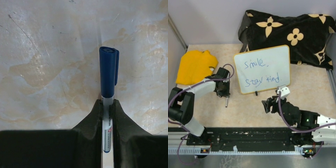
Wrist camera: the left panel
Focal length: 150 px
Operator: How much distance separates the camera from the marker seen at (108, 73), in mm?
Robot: 105 mm.
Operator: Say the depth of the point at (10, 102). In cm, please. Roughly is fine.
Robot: 16 cm.
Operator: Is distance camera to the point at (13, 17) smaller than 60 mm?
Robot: No.
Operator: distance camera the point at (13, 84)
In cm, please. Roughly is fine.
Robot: 15 cm.
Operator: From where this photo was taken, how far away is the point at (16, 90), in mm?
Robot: 149 mm.
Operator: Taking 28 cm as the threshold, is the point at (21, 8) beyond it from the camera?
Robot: No.
